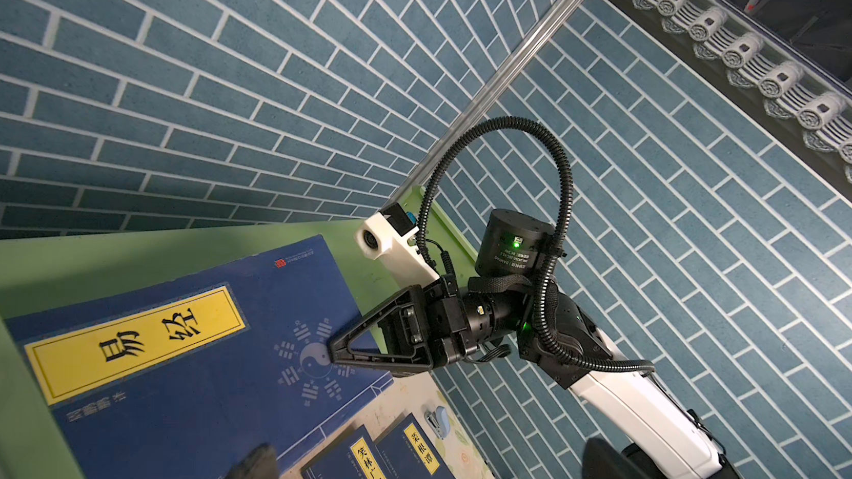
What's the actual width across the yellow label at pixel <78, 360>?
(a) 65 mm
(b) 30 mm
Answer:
(b)
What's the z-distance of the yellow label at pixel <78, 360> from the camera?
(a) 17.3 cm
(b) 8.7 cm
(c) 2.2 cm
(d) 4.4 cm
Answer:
(a)
